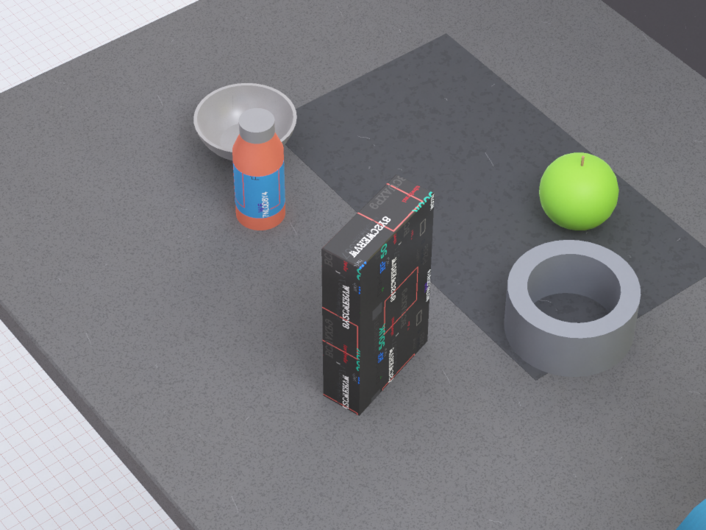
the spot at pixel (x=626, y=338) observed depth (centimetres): 158
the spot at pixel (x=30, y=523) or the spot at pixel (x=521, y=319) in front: spot at pixel (x=521, y=319)
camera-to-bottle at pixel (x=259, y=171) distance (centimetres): 165
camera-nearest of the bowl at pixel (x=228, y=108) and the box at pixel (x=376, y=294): box
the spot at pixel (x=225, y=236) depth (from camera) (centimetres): 170
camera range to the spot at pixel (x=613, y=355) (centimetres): 159
